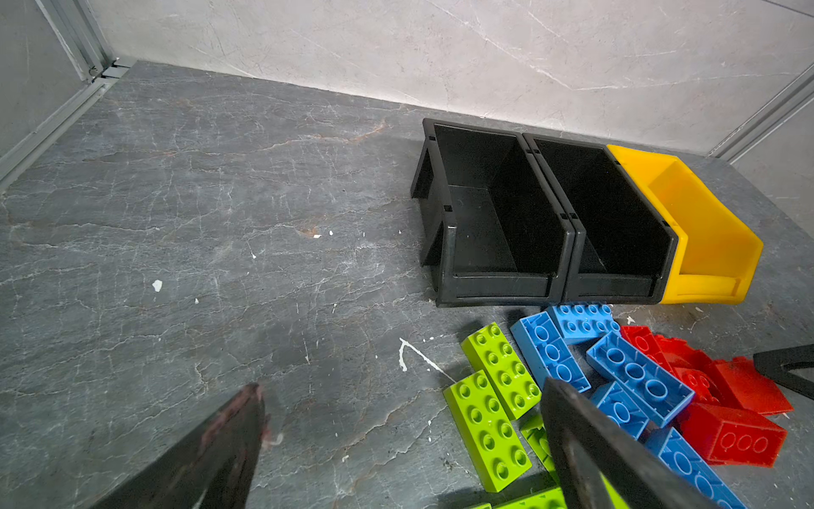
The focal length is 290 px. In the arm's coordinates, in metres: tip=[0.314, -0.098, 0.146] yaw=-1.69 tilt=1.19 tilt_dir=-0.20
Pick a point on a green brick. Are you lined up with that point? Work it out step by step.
Green brick: pixel (493, 442)
Going straight down, the gripper lands at: (366, 460)
Gap right in the image ≈ 0.084 m
Gap up in the image ≈ 0.008 m
Image right, in the arm's axes = (cos(yaw), sin(yaw)) = (cos(-1.69), sin(-1.69)) = (-0.119, -0.993)
Image up, in the arm's axes = (-sin(yaw), cos(yaw)) = (0.993, -0.119)
Move = gap right * image right + gap up * image up = 0.084 * (-0.119, -0.993) + 0.008 * (0.993, -0.119) = (-0.002, -0.084) m
Goal = tip + move = (0.314, -0.098) + (-0.002, -0.084) = (0.312, -0.182) m
Distance to move = sqrt((-0.002)^2 + (-0.084)^2) = 0.084 m
Lined up (within 0.02 m)? 0.084 >= 0.02, so no
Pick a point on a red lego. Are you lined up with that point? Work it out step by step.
Red lego: pixel (733, 437)
Going straight down, the gripper lands at: (366, 460)
Gap right in the image ≈ 0.286 m
Gap up in the image ≈ 0.012 m
Image right, in the arm's axes = (cos(yaw), sin(yaw)) = (cos(-1.69), sin(-1.69)) = (-0.119, -0.993)
Image up, in the arm's axes = (-sin(yaw), cos(yaw)) = (0.993, -0.119)
Move = gap right * image right + gap up * image up = 0.286 * (-0.119, -0.993) + 0.012 * (0.993, -0.119) = (-0.022, -0.285) m
Goal = tip + move = (0.314, -0.098) + (-0.022, -0.285) = (0.292, -0.383) m
Distance to move = sqrt((-0.022)^2 + (-0.285)^2) = 0.286 m
Lined up (within 0.02 m)? 0.286 >= 0.02, so no
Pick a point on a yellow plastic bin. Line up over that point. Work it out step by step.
Yellow plastic bin: pixel (719, 250)
Going straight down, the gripper lands at: (366, 460)
Gap right in the image ≈ 0.395 m
Gap up in the image ≈ 0.185 m
Image right, in the arm's axes = (cos(yaw), sin(yaw)) = (cos(-1.69), sin(-1.69)) = (-0.119, -0.993)
Image up, in the arm's axes = (-sin(yaw), cos(yaw)) = (0.993, -0.119)
Move = gap right * image right + gap up * image up = 0.395 * (-0.119, -0.993) + 0.185 * (0.993, -0.119) = (0.137, -0.414) m
Goal = tip + move = (0.314, -0.098) + (0.137, -0.414) = (0.451, -0.512) m
Distance to move = sqrt(0.137^2 + (-0.414)^2) = 0.436 m
Lined up to begin with (within 0.02 m)? 0.436 >= 0.02, so no
